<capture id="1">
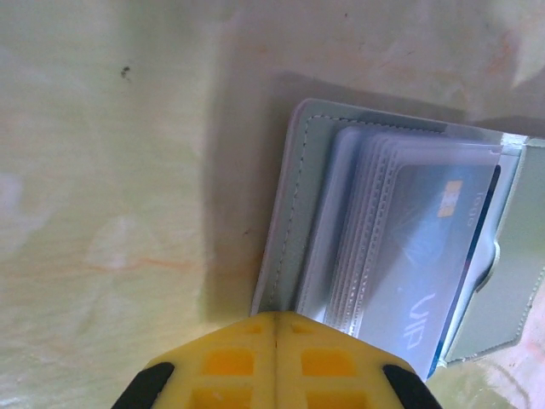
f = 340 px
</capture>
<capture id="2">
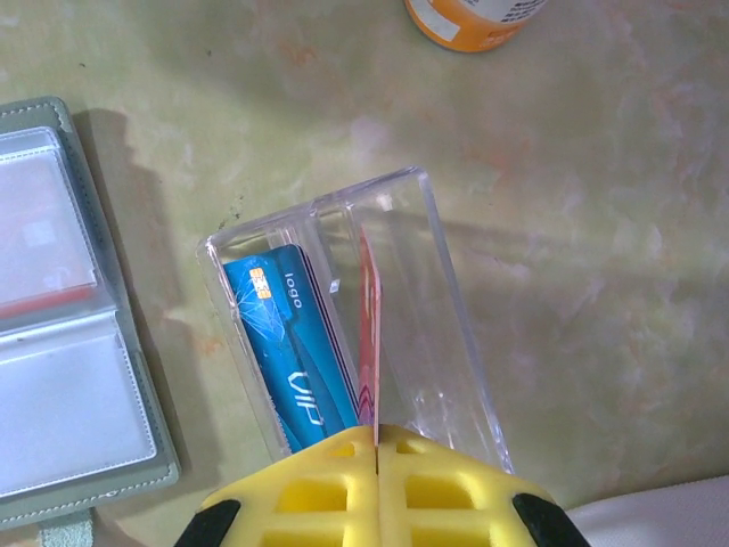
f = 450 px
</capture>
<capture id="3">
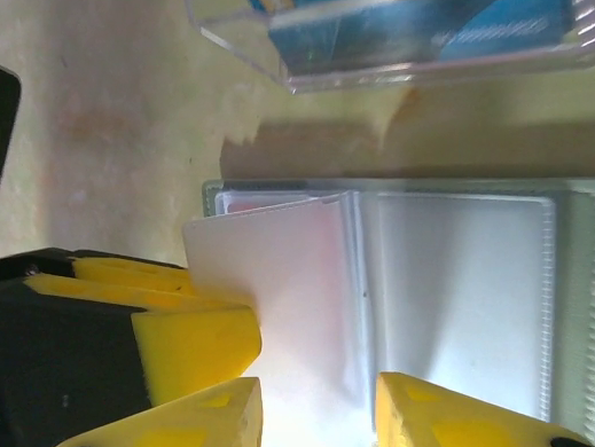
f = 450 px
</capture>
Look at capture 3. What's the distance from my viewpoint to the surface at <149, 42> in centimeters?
About 22.4 cm from the camera.

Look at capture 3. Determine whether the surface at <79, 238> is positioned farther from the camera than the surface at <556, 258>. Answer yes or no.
yes

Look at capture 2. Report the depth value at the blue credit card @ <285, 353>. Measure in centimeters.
14.5 cm or so.

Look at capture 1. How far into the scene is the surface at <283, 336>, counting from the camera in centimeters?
Somewhere near 7.5 cm.

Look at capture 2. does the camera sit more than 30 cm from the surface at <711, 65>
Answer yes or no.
no

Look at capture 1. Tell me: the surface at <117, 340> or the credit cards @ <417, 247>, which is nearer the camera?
The surface at <117, 340> is in front.

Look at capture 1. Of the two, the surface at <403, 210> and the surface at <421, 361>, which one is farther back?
The more distant is the surface at <421, 361>.

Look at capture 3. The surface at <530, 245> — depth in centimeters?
The depth is 11.8 cm.

